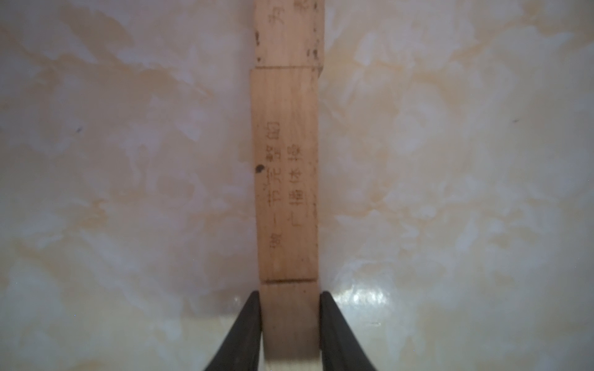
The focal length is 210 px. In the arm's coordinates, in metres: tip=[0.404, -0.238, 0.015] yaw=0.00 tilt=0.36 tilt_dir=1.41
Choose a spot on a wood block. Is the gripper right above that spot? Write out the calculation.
Wood block: at (287, 21)
Spot straight below the gripper: (291, 301)
Offset right in the image ≈ -0.002 m
Offset up in the image ≈ 0.103 m
Image right, in the arm's axes = (cos(yaw), sin(yaw)) = (cos(0.00), sin(0.00)) = (1.000, 0.000)
Image up, in the arm's axes = (-sin(yaw), cos(yaw)) = (0.000, 1.000)
Move = offset right * image right + offset up * image up = -0.002 * (1.000, 0.000) + 0.103 * (0.000, 1.000) = (-0.002, 0.103) m
Goal = tip + move = (0.404, -0.238) + (-0.002, 0.103) = (0.402, -0.135) m
Length of the move = sqrt((-0.002)^2 + 0.103^2) = 0.103 m
Lined up (within 0.02 m)? 0.103 >= 0.02, so no
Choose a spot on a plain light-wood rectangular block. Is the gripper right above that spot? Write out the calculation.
Plain light-wood rectangular block: at (287, 192)
Spot straight below the gripper: (291, 301)
Offset right in the image ≈ -0.002 m
Offset up in the image ≈ 0.050 m
Image right, in the arm's axes = (cos(yaw), sin(yaw)) = (cos(0.00), sin(0.00)) = (1.000, 0.000)
Image up, in the arm's axes = (-sin(yaw), cos(yaw)) = (0.000, 1.000)
Move = offset right * image right + offset up * image up = -0.002 * (1.000, 0.000) + 0.050 * (0.000, 1.000) = (-0.002, 0.050) m
Goal = tip + move = (0.404, -0.238) + (-0.002, 0.050) = (0.402, -0.188) m
Length of the move = sqrt((-0.002)^2 + 0.050^2) = 0.050 m
Lined up (within 0.02 m)? 0.050 >= 0.02, so no
